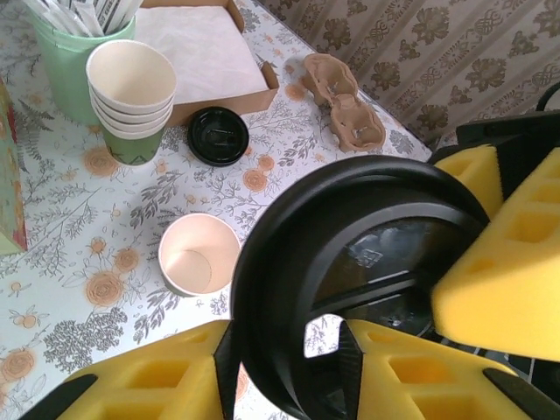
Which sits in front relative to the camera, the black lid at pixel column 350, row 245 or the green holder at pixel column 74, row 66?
the black lid
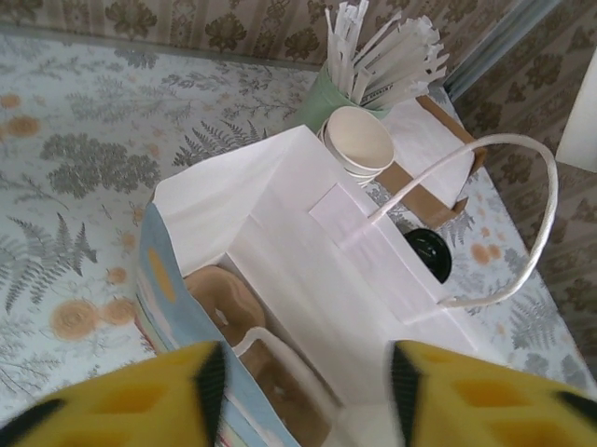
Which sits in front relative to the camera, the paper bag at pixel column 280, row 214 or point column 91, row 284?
the paper bag at pixel column 280, row 214
